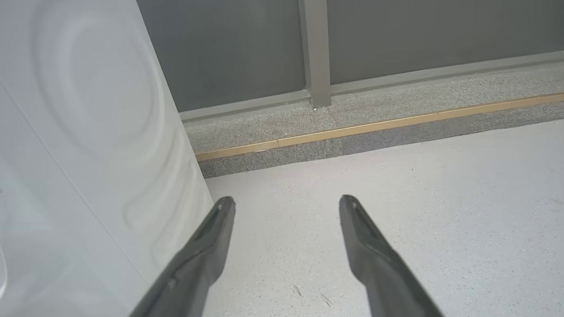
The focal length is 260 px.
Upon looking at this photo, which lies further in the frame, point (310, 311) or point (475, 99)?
point (475, 99)

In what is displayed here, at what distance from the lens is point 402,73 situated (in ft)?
3.98

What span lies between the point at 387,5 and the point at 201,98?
2.848ft

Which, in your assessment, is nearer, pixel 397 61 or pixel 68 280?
pixel 68 280

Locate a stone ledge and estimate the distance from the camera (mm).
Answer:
(400,118), 984 mm

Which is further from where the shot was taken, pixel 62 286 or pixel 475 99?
pixel 475 99

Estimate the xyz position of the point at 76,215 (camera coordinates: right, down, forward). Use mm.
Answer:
(-257, 71, 324)

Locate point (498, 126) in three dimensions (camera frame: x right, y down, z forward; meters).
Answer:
(0.864, -0.129, 1.005)

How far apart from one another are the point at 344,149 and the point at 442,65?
0.68 m

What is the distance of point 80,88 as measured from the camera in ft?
1.18

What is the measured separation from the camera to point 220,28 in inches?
40.50

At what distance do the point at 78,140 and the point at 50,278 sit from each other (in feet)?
0.61

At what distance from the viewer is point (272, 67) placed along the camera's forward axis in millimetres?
1123

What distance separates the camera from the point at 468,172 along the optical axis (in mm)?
831

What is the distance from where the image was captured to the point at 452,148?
0.96 metres

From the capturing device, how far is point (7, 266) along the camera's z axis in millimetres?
319

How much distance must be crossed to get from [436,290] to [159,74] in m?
0.77

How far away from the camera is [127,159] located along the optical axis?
17.49 inches
